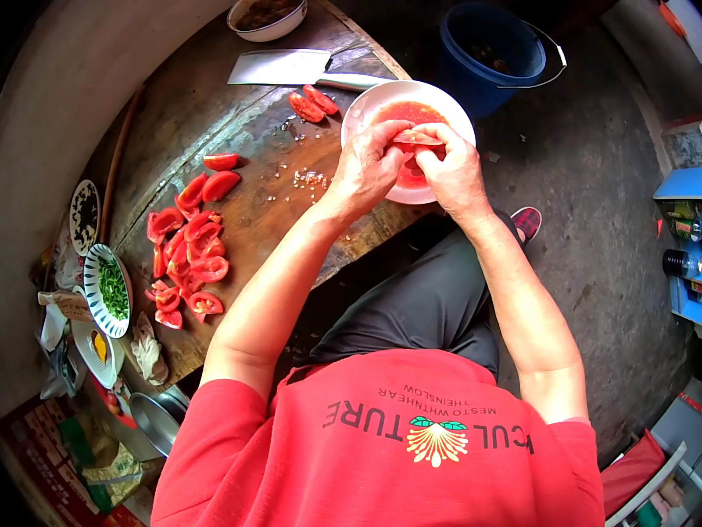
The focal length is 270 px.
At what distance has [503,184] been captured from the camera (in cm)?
88.0

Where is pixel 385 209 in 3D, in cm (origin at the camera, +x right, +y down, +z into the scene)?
(4.8, -7.6, 37.5)

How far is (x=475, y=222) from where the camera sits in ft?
0.81

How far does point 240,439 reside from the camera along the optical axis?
172 millimetres

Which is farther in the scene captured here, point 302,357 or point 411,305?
point 302,357

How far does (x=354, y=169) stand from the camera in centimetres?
24.7

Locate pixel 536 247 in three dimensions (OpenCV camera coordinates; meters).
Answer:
(0.740, -0.065, 0.901)

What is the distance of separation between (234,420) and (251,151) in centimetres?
36.6

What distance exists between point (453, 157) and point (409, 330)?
0.23 metres

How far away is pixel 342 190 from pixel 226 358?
0.20m

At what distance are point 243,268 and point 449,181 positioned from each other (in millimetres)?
324

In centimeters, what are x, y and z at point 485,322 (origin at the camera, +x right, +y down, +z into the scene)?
(20.6, 9.1, 37.2)

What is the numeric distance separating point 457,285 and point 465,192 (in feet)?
0.45

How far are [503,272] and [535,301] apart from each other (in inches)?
1.81

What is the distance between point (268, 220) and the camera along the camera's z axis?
0.39 metres

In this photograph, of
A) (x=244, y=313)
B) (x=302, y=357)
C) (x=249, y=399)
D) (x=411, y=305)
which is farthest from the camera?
(x=302, y=357)

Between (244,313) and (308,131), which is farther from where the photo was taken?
(308,131)

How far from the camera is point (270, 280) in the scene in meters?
0.26

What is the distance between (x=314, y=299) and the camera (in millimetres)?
1027

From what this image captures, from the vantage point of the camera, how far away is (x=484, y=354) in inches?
14.21

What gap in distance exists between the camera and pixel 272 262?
26.4 cm

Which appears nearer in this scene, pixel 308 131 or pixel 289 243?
pixel 289 243

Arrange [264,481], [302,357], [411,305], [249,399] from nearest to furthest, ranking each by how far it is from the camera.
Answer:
[264,481], [249,399], [411,305], [302,357]
